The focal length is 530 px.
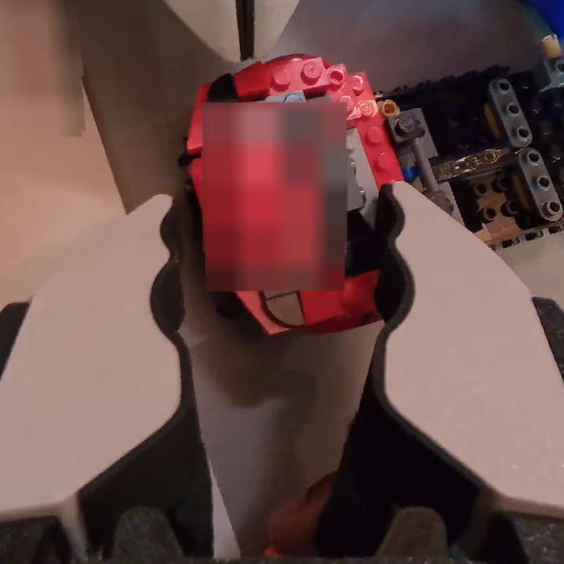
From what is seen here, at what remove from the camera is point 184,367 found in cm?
8.1

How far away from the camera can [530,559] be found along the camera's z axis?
0.194 feet

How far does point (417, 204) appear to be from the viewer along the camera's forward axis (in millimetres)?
115

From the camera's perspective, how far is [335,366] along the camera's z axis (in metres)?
0.15

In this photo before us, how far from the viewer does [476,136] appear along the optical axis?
0.534 ft

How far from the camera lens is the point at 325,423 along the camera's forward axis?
145 mm

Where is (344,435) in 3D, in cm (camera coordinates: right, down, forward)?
(1.7, 4.0, 14.5)

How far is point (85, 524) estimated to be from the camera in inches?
2.64

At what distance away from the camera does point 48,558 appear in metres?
0.06

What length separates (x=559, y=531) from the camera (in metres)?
0.06

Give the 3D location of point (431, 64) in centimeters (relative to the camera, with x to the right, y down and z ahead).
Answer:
(4.9, -7.2, 16.8)

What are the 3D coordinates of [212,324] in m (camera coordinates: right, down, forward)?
(-0.018, 0.011, 0.144)
